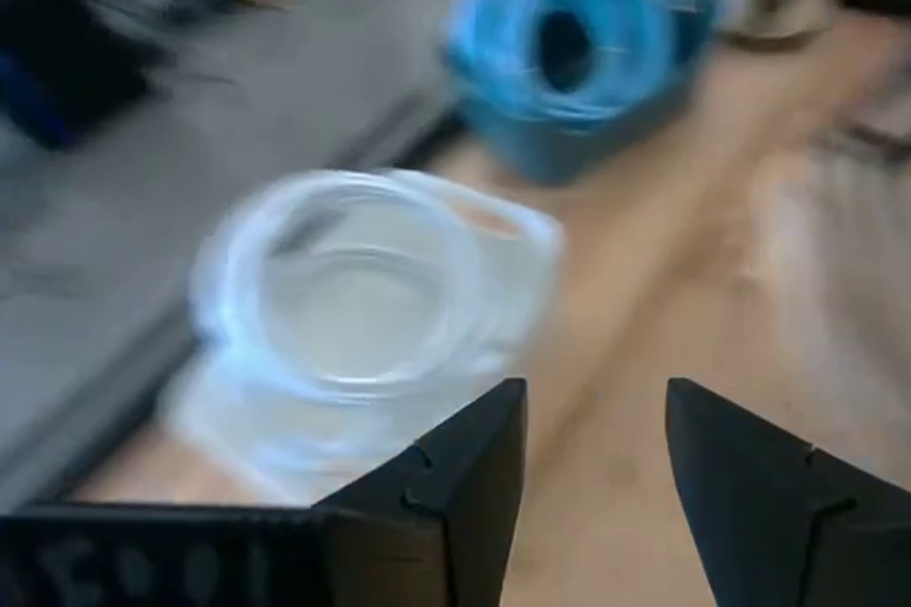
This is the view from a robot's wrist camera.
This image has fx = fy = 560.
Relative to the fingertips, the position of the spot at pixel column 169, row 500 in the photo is lower.
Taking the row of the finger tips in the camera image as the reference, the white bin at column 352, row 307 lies above it.
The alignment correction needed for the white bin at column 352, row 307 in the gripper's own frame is 0.12m to the left and 0.06m down.
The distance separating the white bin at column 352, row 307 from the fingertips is 0.25m.
